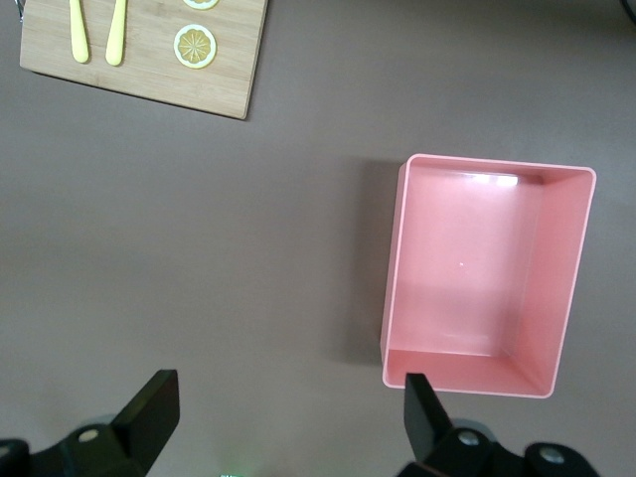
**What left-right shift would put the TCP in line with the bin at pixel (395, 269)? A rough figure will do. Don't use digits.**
Eleven centimetres right

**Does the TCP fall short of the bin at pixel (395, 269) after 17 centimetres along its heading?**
Yes

